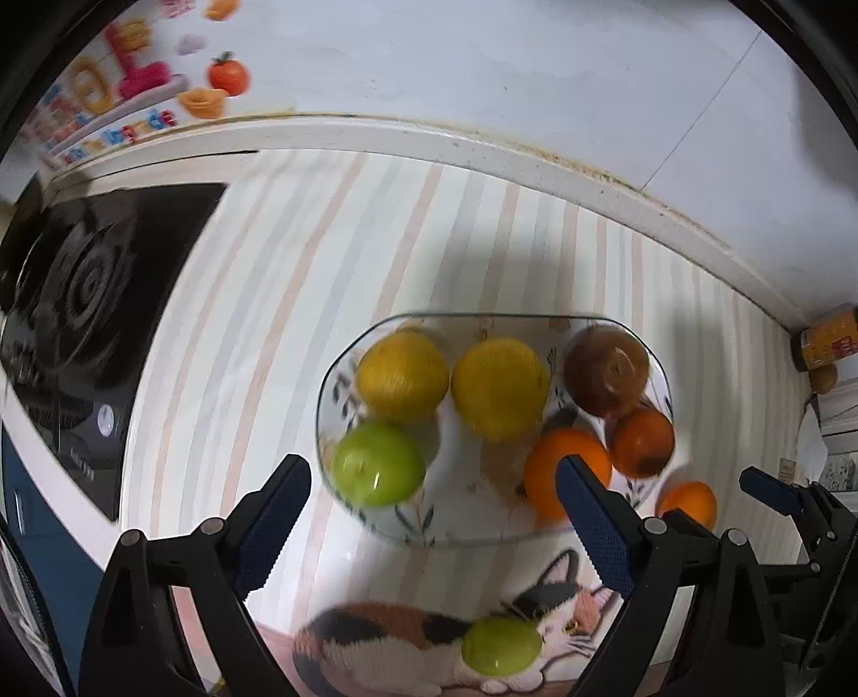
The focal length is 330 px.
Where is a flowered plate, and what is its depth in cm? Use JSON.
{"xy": [469, 499], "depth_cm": 21.9}
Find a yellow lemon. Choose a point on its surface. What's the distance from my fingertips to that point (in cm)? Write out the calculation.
Where the fingertips would meet: pixel (430, 449), depth ≈ 13.1 cm
Yellow lemon: pixel (403, 376), depth ≈ 18.5 cm
Ahead = object depth − fingertip depth = 18.5 − 13.1 = 5.4 cm
Right of the fingertips ≈ -1.5 cm
Down from the fingertips ≈ -2.8 cm
Straight-line distance = √(ahead² + right² + down²) = √(5.4² + (-1.5)² + (-2.8)²) = 6.3 cm
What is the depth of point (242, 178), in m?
0.286
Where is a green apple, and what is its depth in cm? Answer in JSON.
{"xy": [496, 635], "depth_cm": 17.0}
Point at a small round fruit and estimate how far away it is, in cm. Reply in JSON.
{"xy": [376, 465], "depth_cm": 16.9}
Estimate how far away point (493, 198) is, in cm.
28.7
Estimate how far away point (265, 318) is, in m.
0.252
